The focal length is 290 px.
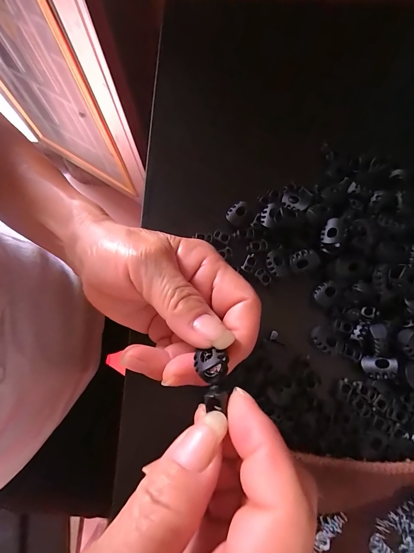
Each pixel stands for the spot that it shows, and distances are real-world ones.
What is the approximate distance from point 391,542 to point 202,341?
0.178m

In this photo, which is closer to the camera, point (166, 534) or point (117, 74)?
point (166, 534)

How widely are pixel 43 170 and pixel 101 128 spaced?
0.476 metres

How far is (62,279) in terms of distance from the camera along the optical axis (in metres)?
0.331

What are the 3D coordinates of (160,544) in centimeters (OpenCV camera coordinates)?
(-1.4, 8.0, 8.6)

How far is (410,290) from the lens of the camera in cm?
18.7

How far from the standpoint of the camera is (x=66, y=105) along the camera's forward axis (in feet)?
2.143

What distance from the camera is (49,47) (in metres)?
0.497

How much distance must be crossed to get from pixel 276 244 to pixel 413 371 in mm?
125

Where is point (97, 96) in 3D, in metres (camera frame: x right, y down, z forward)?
(-0.201, -0.330, 0.529)

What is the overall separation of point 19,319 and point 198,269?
207mm

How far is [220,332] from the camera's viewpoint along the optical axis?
0.455ft

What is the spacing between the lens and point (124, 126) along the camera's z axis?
563mm

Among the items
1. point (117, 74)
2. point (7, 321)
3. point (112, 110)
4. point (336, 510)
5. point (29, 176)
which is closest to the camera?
point (336, 510)

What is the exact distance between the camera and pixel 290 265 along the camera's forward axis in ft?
0.709

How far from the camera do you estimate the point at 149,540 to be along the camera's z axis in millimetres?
86

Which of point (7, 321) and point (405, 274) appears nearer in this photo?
point (405, 274)

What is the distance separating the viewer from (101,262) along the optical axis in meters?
0.160

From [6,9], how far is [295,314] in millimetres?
682

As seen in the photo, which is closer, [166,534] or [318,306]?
[166,534]

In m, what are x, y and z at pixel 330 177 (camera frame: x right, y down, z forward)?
(0.100, -0.080, 0.234)

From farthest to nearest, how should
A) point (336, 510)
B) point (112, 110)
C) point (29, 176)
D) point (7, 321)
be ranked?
point (112, 110) → point (7, 321) → point (29, 176) → point (336, 510)

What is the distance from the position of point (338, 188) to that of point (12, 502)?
51.4 cm
